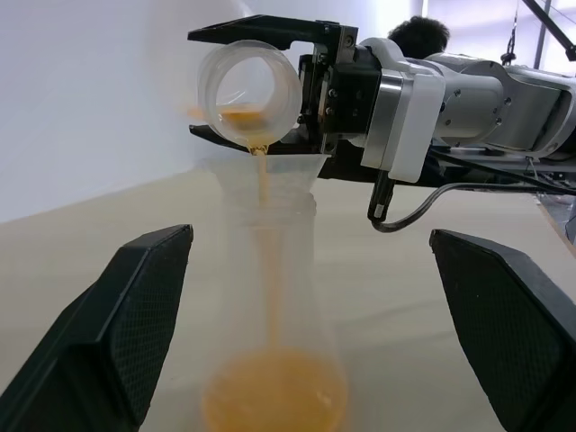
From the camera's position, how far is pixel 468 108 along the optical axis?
205mm

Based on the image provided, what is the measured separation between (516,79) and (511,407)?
21.8 cm

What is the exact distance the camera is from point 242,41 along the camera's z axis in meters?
0.168

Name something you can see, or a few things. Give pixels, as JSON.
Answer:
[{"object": "funnel", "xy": [265, 175]}]

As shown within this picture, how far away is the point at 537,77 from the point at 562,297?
219 millimetres

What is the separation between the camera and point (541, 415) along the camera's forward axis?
0.061m

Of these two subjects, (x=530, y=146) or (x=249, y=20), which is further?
(x=530, y=146)

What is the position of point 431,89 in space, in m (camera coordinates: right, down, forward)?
(0.067, -0.060, 0.165)

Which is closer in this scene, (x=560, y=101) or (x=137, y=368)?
(x=137, y=368)

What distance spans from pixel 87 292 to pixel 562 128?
27.6 cm

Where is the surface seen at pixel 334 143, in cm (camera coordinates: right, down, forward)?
(2.4, -3.9, 18.8)

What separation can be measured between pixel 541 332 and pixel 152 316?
0.237 ft

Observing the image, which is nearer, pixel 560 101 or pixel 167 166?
pixel 560 101

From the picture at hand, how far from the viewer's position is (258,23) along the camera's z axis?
0.550ft

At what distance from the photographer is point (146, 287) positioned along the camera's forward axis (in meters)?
0.069

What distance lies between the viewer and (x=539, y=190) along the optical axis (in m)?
0.282

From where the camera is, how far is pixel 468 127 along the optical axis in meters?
0.214

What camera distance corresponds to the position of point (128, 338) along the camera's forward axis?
2.47 inches
